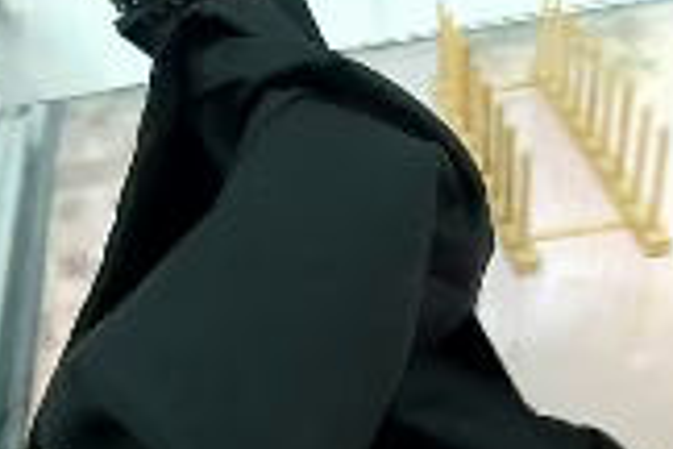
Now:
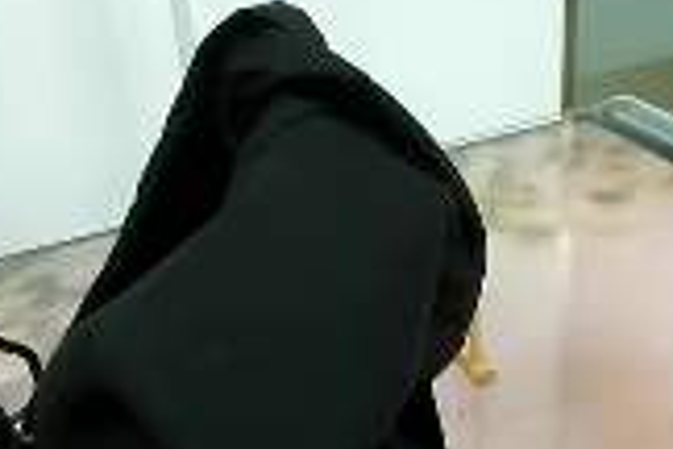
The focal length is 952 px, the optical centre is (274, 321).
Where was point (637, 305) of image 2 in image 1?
out of view
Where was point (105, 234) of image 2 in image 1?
hidden
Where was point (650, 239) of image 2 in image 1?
out of view
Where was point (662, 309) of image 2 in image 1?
out of view
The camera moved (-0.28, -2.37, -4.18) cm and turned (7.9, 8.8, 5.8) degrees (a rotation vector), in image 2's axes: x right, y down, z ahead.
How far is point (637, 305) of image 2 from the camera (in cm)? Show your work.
In image 1: out of view, so can't triangulate
Estimated depth ≈ 81.4 cm
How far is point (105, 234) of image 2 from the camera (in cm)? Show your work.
In image 1: hidden, so can't triangulate
Estimated depth ≈ 115.3 cm
